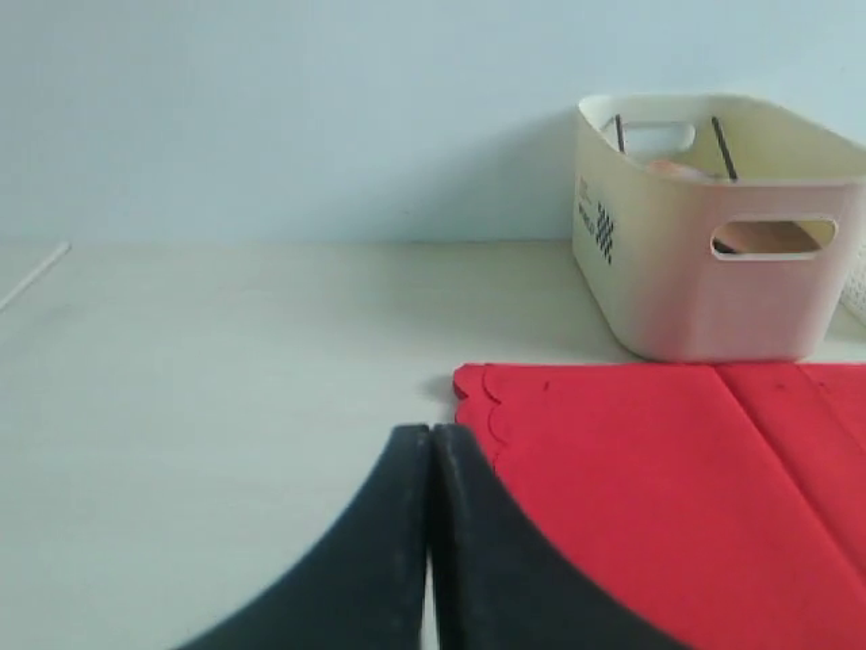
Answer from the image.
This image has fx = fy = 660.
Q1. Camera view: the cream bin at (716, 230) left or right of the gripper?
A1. right

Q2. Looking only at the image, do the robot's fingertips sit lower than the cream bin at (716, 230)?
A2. yes

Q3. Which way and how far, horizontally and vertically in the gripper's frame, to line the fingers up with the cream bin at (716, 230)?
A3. 182 mm right, 41 mm down

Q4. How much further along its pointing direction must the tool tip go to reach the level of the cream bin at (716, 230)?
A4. 317 mm

